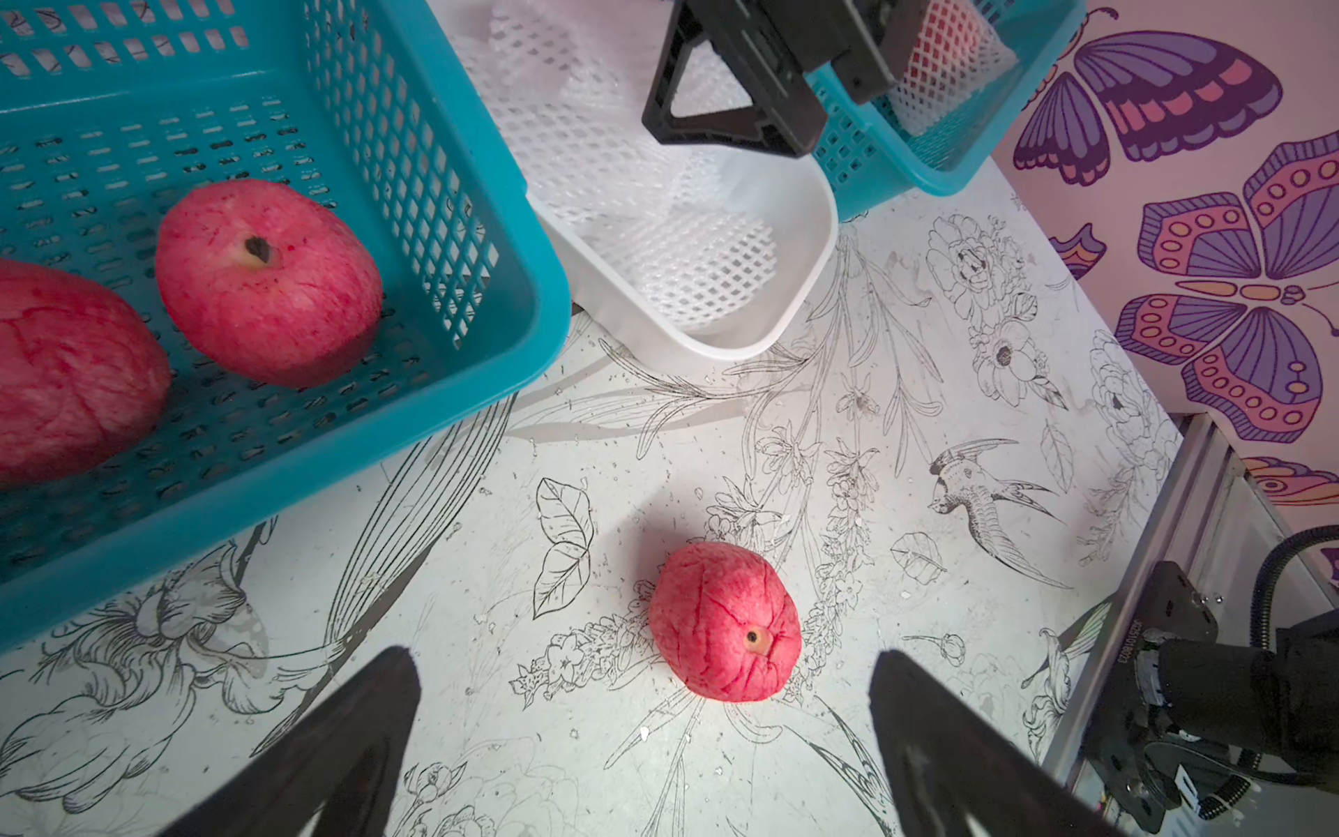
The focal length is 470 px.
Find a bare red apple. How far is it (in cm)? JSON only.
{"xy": [725, 630], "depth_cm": 20.5}
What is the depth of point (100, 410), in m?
0.162
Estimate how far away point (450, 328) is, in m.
0.230
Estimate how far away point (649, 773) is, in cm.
23.6
